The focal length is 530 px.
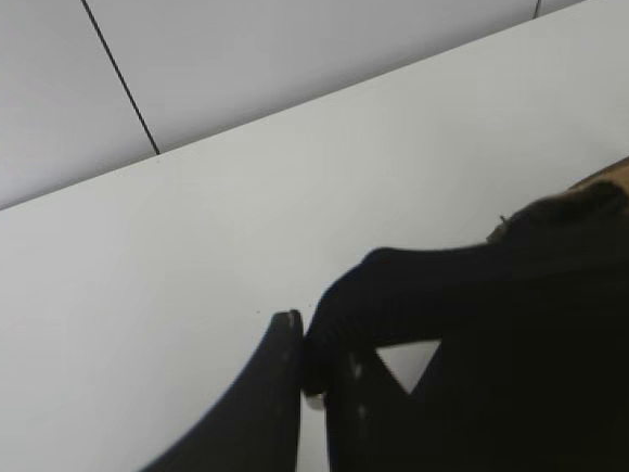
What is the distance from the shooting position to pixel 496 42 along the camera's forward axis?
57.8cm

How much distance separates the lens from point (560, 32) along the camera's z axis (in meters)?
0.582

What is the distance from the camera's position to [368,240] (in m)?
0.433

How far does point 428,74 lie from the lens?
1.841 feet

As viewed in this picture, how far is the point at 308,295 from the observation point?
15.72 inches
